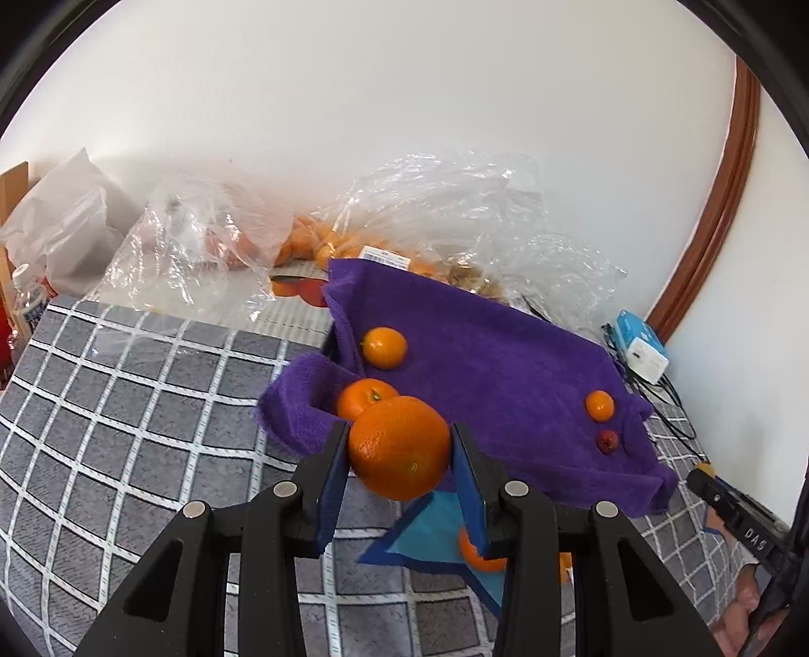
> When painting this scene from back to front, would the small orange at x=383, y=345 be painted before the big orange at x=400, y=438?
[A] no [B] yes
B
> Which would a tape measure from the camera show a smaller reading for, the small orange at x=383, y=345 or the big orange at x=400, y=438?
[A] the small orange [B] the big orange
B
